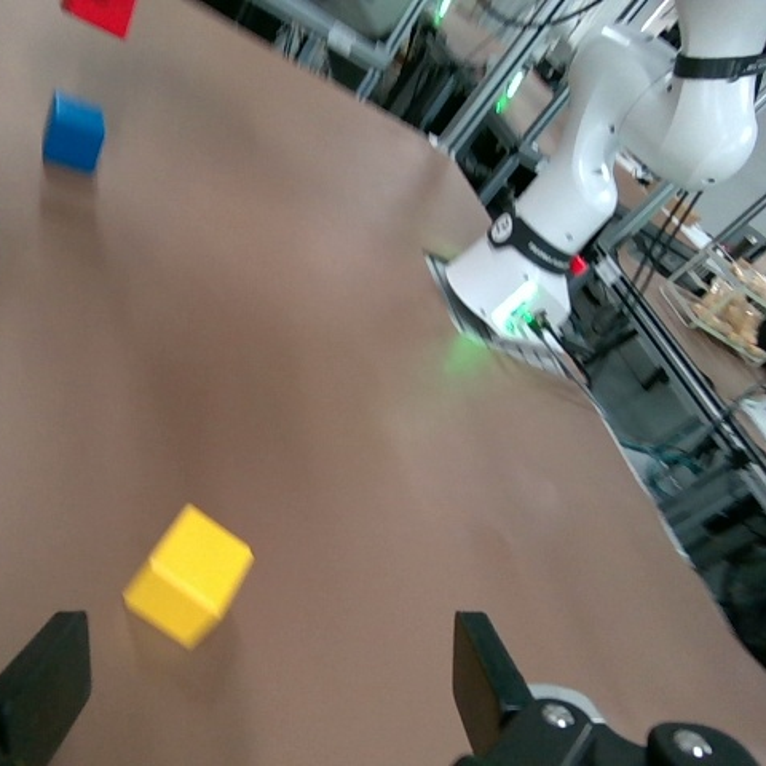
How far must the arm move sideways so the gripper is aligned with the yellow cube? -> My estimate is 61 millimetres to the left.
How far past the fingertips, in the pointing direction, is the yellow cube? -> That'd be 187 millimetres.
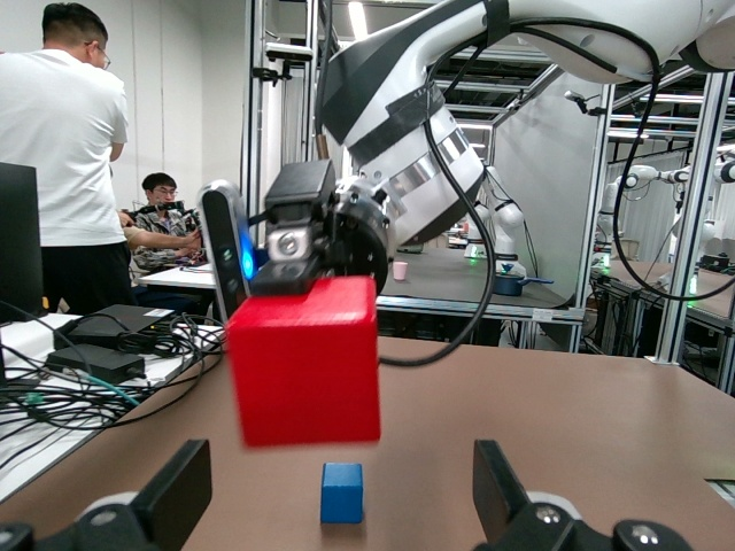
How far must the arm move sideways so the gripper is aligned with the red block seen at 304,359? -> My estimate is 23 millimetres to the left.
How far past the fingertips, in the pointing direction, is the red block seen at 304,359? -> That'd be 62 millimetres.
